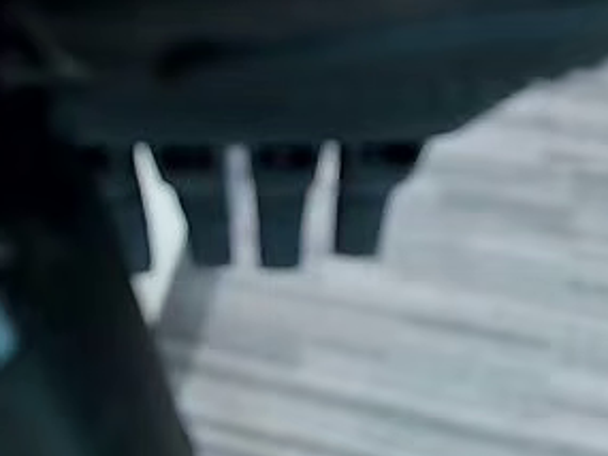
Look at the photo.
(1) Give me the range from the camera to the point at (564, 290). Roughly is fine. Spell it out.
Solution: six hundred thirty-two millimetres
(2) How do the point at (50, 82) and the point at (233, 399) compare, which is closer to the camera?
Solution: the point at (50, 82)
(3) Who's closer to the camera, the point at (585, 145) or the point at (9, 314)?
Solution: the point at (9, 314)
